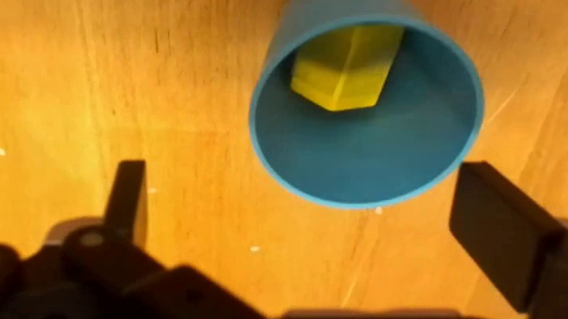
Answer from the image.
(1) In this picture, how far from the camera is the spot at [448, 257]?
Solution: 36.2 centimeters
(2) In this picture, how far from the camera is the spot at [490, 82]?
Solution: 29.8 centimeters
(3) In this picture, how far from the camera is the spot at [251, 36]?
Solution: 28.0 centimeters
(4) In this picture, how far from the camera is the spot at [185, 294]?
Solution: 9.0 centimeters
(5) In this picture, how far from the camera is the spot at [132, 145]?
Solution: 31.3 centimeters
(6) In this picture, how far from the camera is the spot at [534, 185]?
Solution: 33.3 centimeters
